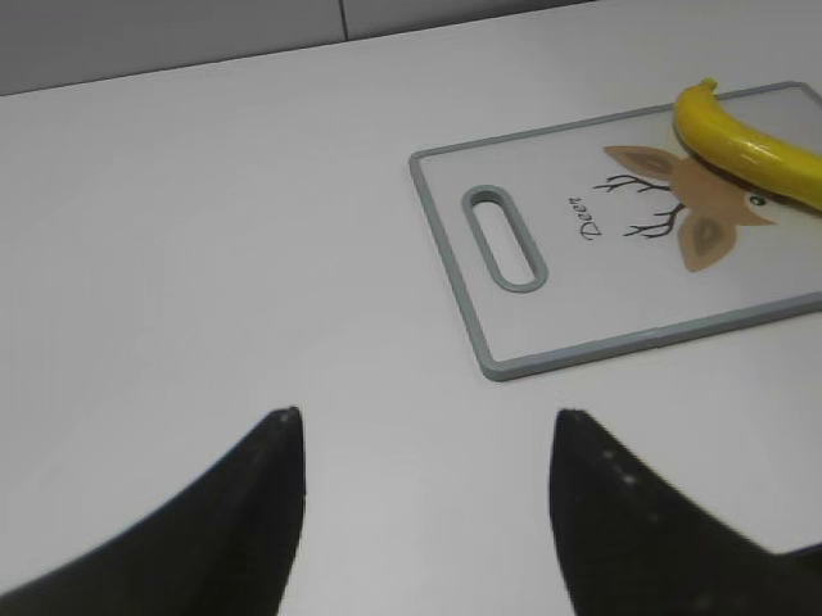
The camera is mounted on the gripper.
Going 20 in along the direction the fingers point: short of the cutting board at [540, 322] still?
no
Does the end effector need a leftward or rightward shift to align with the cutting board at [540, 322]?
right
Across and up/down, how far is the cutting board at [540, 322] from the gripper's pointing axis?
right 3.1 in, down 3.6 in
